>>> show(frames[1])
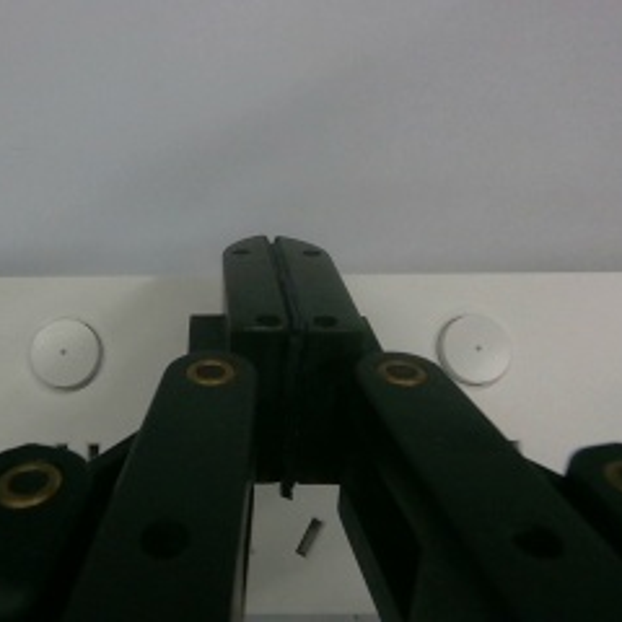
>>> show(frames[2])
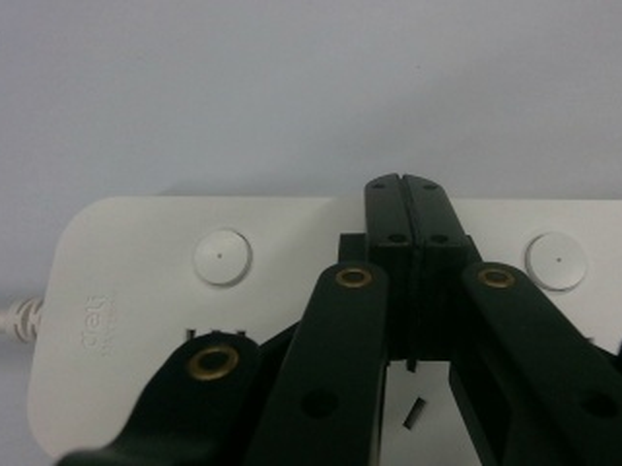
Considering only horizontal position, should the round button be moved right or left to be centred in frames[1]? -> Right
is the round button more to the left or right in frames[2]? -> Right
